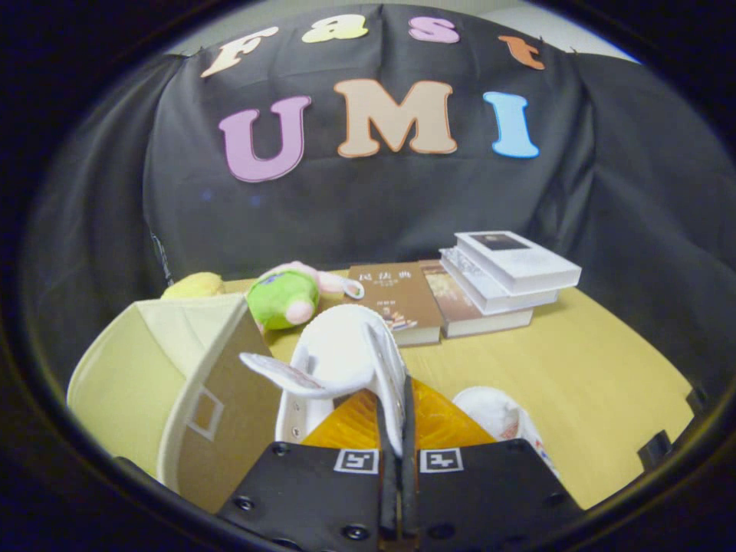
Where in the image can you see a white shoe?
(337, 345)

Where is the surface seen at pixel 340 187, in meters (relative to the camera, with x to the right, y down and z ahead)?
(-0.081, -0.282, 0.660)

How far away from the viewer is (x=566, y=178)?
0.610 m

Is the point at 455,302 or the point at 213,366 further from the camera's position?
the point at 455,302

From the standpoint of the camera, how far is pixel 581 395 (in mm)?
207

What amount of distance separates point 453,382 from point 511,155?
750mm

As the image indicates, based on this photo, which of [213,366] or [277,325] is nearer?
[213,366]

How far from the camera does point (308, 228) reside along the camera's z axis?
71.1 cm

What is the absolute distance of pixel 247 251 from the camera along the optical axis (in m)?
0.733

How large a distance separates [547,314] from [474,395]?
11.30 inches

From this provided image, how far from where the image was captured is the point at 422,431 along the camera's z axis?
0.083 meters

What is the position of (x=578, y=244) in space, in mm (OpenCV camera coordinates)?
(796, -151, 707)

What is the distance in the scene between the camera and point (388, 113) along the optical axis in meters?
0.556

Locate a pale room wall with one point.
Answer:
[556,27]

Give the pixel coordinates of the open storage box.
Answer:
(172,368)

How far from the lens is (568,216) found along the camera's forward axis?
0.661 meters

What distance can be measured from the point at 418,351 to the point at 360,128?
64.5 centimetres

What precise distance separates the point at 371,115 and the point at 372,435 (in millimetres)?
754

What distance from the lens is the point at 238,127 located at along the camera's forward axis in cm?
54.4

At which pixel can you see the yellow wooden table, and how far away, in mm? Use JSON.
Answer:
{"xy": [594, 368], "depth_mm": 241}
